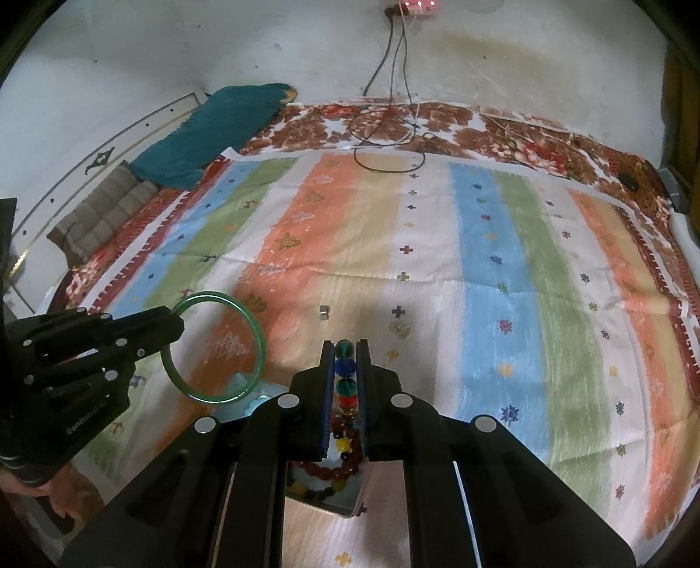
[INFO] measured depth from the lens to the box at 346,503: 18.9 cm
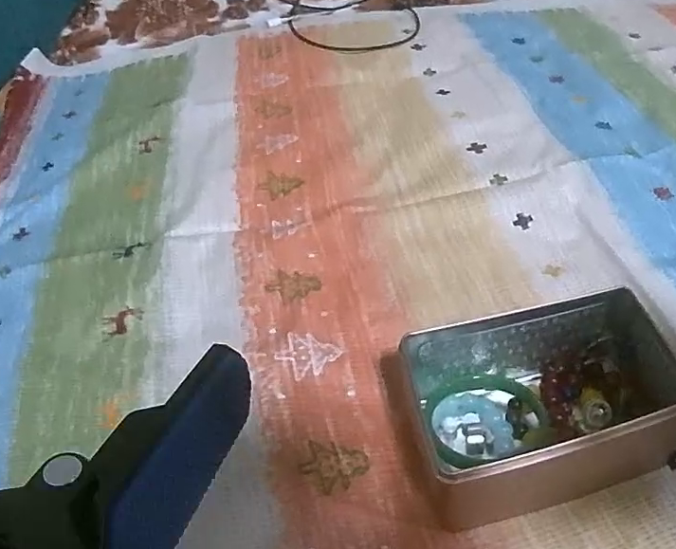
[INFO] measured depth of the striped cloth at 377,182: 51.5 cm
